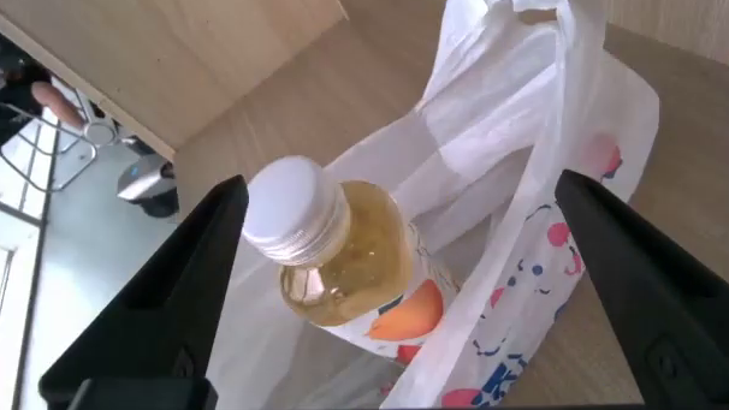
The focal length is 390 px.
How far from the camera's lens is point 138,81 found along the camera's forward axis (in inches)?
19.84

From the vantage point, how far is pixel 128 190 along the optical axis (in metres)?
1.622

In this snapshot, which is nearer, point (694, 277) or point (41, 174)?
point (694, 277)

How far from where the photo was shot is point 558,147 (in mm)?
168

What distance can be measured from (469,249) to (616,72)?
0.410 ft

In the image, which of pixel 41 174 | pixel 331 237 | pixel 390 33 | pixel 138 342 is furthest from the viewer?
pixel 41 174

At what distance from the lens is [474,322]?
0.537 ft

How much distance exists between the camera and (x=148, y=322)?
0.237 ft

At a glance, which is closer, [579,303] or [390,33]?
[579,303]

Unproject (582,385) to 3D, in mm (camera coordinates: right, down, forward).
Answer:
(114, 95, 203)

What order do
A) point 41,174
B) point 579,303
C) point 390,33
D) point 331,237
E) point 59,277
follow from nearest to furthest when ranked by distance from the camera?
point 331,237
point 579,303
point 390,33
point 59,277
point 41,174

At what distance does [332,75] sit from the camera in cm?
47.8

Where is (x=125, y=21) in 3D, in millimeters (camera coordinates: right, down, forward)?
(-278, -215, 458)

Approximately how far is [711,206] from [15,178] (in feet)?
10.669

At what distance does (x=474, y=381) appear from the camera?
17.7 centimetres

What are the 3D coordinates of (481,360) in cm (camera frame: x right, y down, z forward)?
(5.3, 7.0, 17.6)

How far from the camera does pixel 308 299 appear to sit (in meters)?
0.153

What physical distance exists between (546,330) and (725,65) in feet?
0.761

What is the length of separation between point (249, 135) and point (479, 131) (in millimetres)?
323

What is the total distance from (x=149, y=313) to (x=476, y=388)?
0.154m

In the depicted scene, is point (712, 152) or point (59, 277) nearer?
point (712, 152)

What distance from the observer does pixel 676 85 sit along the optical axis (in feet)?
0.902

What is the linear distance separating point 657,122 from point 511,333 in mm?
140
